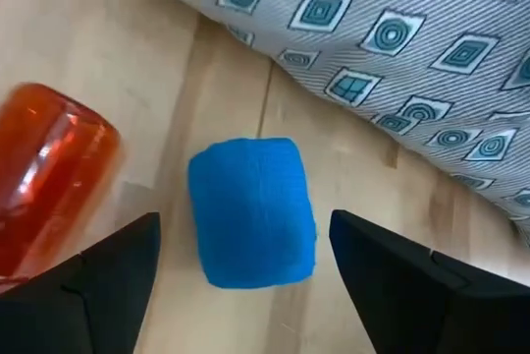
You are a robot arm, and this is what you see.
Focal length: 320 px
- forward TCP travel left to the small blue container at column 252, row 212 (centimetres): 0.7
